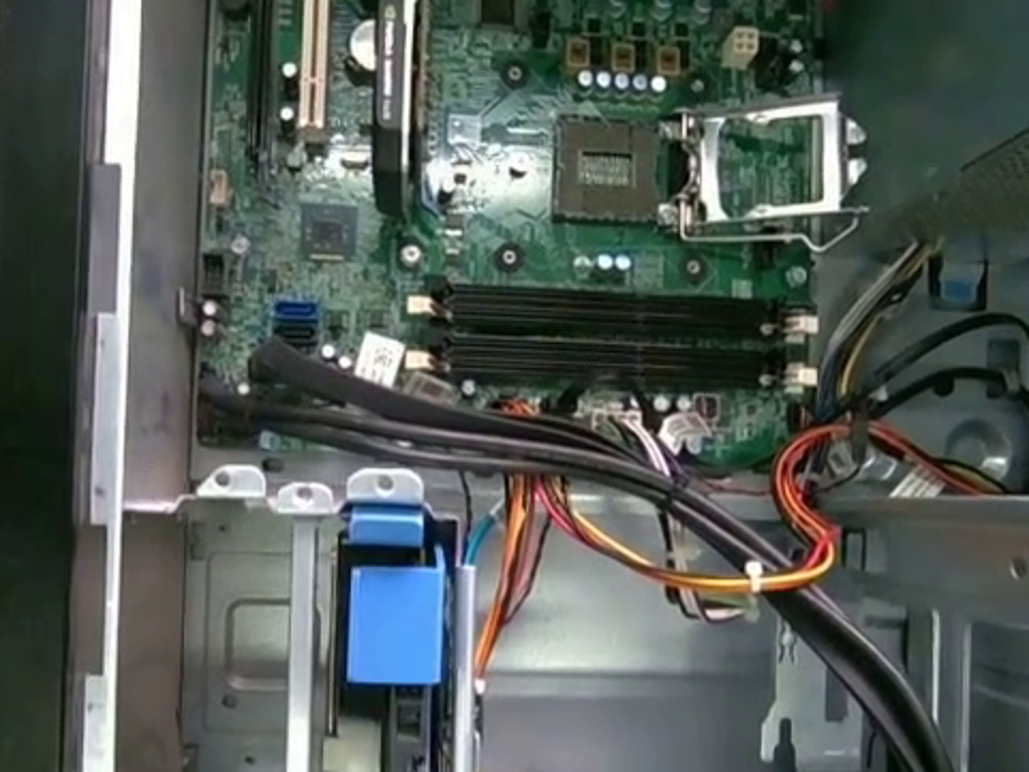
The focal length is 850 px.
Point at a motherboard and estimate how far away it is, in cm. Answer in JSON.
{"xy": [463, 167], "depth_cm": 33.6}
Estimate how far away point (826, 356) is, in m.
0.342
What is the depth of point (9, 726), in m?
0.168
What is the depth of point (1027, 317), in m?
0.361
